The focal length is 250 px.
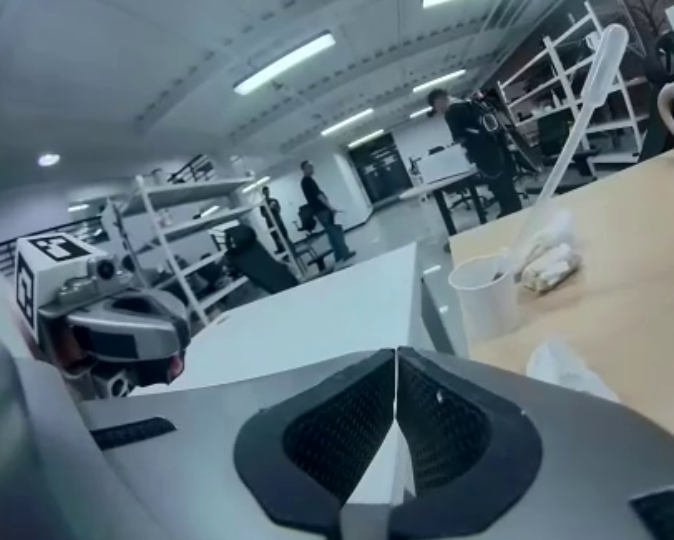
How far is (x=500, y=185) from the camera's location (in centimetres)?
162.8

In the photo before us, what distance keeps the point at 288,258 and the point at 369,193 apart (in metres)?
2.493

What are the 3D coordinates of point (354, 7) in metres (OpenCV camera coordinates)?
(0.015, -2.742, 1.814)

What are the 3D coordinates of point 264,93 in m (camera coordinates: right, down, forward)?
(-1.200, -2.543, 3.221)

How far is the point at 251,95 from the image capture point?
10.209ft

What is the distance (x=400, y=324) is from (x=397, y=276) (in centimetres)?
18.2

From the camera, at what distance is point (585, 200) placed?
1.137 feet

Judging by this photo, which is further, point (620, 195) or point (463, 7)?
point (463, 7)

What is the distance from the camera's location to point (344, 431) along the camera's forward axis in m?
0.092

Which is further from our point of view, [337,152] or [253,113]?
[337,152]

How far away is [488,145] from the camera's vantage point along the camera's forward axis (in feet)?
5.018

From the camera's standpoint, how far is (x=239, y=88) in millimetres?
2286

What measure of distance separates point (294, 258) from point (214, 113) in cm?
256.5

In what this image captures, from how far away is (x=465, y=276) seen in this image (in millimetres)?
263

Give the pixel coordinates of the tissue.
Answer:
(570, 371)

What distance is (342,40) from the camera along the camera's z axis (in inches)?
97.67

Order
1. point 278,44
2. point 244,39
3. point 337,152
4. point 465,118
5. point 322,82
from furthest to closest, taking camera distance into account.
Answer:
point 337,152
point 322,82
point 278,44
point 244,39
point 465,118

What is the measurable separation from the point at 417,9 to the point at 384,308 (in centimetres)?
378.1
